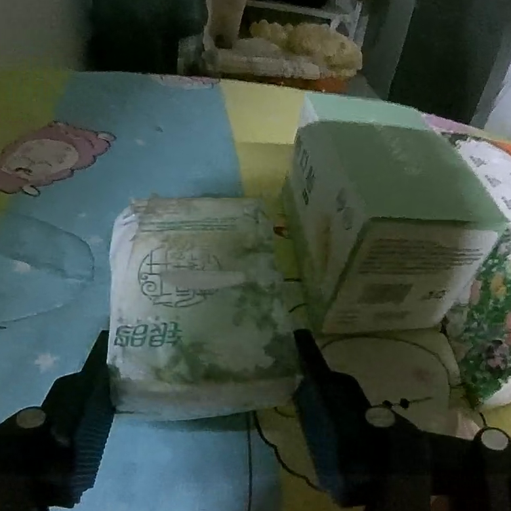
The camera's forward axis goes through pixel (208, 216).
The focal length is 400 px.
Suppose the camera sits at the origin with axes x forward, y right, z up. Where, in mm, is the white-green soft tissue pack?

110, -3, -19

